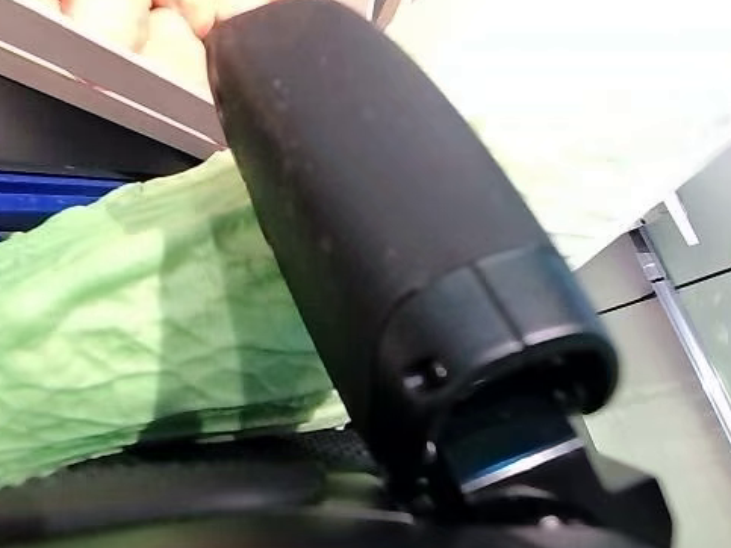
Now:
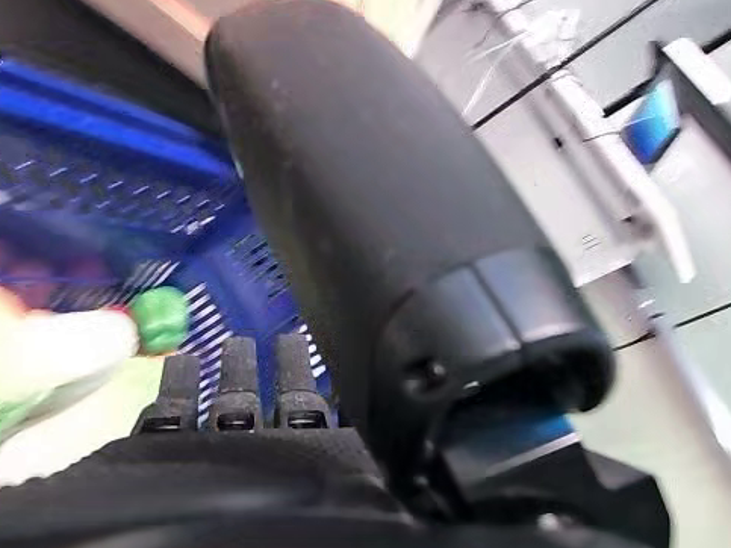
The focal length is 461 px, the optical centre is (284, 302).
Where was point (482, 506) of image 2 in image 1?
on the gripper
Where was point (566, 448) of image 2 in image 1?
on the gripper
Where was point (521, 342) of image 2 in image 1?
on the gripper
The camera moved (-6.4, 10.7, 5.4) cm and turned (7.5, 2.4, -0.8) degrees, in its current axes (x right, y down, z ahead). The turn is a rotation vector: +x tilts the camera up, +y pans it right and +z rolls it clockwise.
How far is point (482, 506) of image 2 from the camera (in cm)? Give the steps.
Same point in image 1: it moves with the camera, so can't triangulate
Depth ≈ 5.9 cm
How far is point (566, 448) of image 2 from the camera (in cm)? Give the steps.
Same point in image 1: it moves with the camera, so can't triangulate
Depth ≈ 5.9 cm
